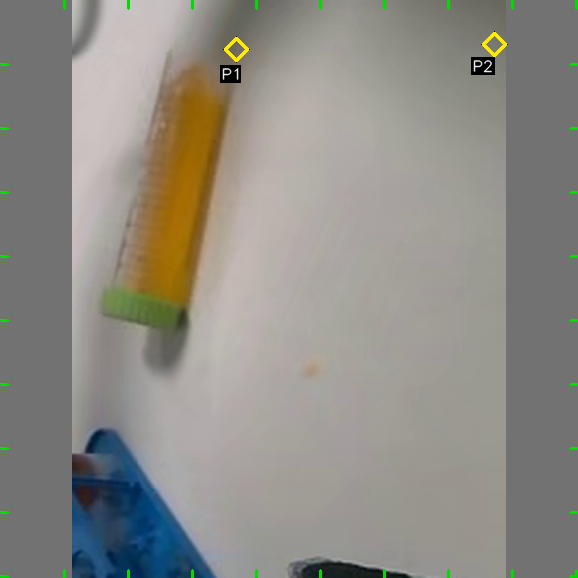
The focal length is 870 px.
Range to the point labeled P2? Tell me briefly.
Depth: 26 centimetres.

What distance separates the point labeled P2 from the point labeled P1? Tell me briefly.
Close to 15 centimetres.

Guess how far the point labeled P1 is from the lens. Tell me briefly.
Roughly 38 centimetres.

